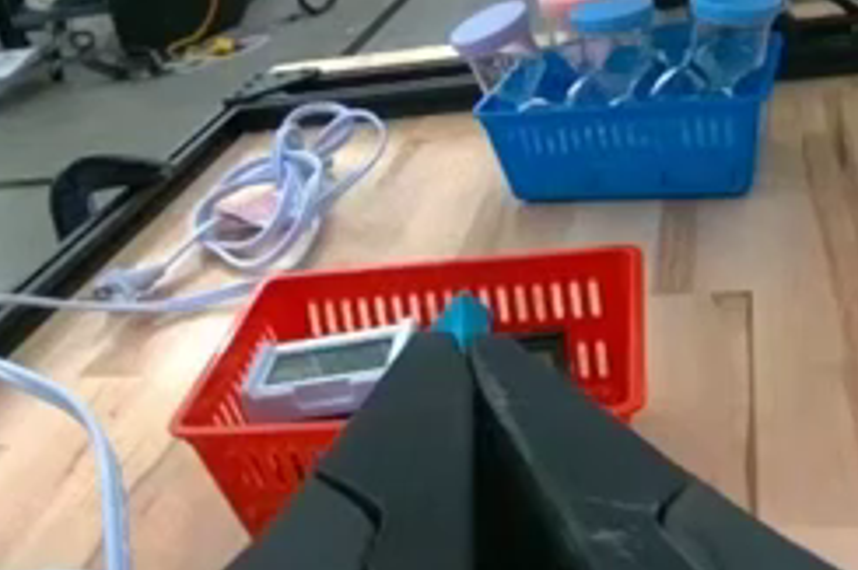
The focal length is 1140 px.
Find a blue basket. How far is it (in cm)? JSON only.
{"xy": [667, 148], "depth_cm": 58.4}
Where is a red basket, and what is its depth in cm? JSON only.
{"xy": [565, 291], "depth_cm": 43.4}
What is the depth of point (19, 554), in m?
0.422
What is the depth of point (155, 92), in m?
4.118
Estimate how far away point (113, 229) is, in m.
0.683
